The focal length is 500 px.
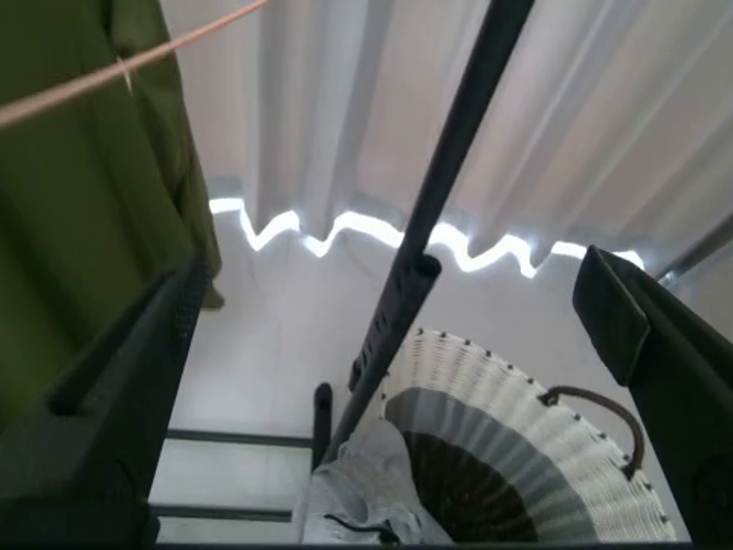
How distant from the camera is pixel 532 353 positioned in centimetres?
124.2

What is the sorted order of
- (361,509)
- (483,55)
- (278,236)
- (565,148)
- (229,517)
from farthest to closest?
1. (278,236)
2. (565,148)
3. (229,517)
4. (361,509)
5. (483,55)

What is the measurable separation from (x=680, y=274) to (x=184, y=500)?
1.316 metres

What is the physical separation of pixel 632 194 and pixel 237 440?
1.059m

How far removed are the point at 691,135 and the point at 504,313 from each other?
568 mm

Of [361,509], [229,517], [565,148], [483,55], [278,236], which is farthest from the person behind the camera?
[278,236]

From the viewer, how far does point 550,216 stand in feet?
4.125

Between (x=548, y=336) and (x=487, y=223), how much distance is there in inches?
13.04

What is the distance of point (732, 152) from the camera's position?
1.065 m

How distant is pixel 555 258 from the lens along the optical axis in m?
1.392

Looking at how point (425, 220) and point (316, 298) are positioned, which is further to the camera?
point (316, 298)

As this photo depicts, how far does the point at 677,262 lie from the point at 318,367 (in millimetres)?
1000

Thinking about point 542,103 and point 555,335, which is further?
point 555,335

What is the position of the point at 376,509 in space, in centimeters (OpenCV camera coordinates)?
(1.1, 24.2, 50.9)

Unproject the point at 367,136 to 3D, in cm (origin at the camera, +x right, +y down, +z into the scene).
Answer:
(0.3, -30.7, 109.3)

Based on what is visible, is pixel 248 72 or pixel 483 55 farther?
pixel 248 72

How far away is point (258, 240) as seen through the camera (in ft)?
4.157

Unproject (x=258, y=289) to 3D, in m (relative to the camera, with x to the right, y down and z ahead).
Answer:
(-0.262, 0.034, 1.205)

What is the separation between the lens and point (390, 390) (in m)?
0.771

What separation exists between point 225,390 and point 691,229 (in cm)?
120.3

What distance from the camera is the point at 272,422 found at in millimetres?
1032

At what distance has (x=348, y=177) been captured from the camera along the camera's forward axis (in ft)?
3.853

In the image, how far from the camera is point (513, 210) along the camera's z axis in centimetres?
125.4
